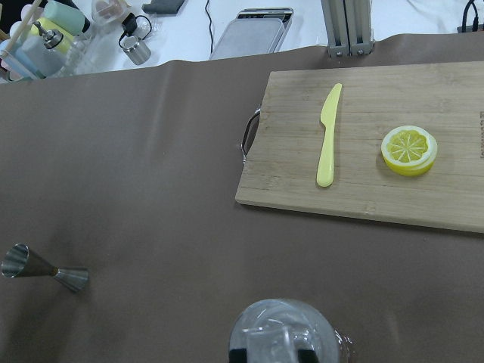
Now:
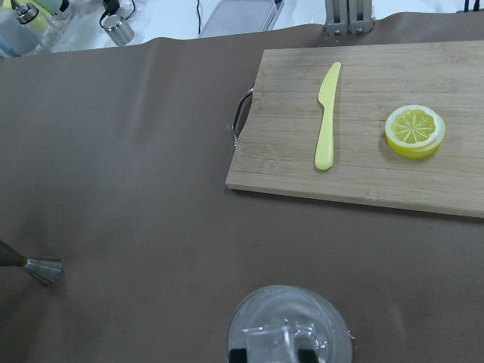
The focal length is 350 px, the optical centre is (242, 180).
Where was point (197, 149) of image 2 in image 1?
[209, 166]
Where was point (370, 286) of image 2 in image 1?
[368, 295]
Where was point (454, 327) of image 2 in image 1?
[444, 334]
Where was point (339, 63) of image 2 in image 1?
[340, 85]
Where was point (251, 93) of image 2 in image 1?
[258, 113]
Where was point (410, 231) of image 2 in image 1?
[405, 244]
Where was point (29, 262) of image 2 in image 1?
[59, 271]
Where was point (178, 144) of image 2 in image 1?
[192, 161]
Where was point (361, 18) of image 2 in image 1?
[360, 41]
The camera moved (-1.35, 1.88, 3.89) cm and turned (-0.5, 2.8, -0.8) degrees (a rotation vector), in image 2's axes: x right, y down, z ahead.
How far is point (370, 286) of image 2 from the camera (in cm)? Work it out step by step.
In image 1: (368, 295)
Lens distortion: small
Without the rotation = (368, 295) rotated by (0.5, -2.8, 0.8) degrees = (347, 291)
Disparity in x = 347 - 370 = -23 px
Pixels from centre = 347 - 242 = 105 px
Depth = (focal length * move right - pixels from centre * move ahead) / disparity = (350 * (-1.35) - 105 * 3.89) / (-23) = (-472.5 - 408.45) / (-23) = -880.95 / (-23) = 38.3 cm
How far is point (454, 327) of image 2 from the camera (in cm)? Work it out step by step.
In image 1: (444, 334)
Lens distortion: small
Without the rotation = (444, 334) rotated by (0.5, -2.8, 0.8) degrees = (419, 329)
Disparity in x = 419 - 454 = -35 px
Pixels from centre = 419 - 242 = 177 px
Depth = (focal length * move right - pixels from centre * move ahead) / disparity = (350 * (-1.35) - 177 * 3.89) / (-35) = (-472.5 - 688.53) / (-35) = -1161.03 / (-35) = 33.2 cm
